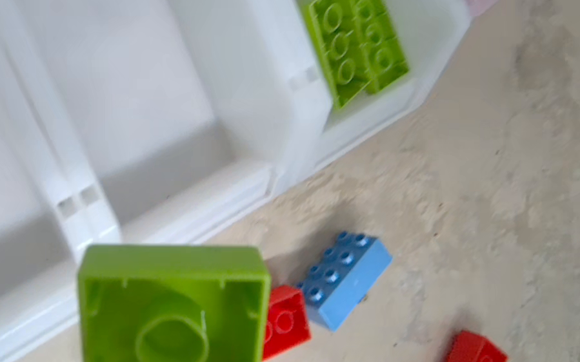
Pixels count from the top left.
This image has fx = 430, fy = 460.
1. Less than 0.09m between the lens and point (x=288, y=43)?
no
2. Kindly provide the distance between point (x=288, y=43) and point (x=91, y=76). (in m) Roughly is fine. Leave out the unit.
0.11
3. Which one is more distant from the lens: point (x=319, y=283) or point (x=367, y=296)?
point (x=367, y=296)
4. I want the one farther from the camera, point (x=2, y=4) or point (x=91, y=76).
point (x=91, y=76)
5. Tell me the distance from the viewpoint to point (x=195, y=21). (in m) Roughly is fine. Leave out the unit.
0.25
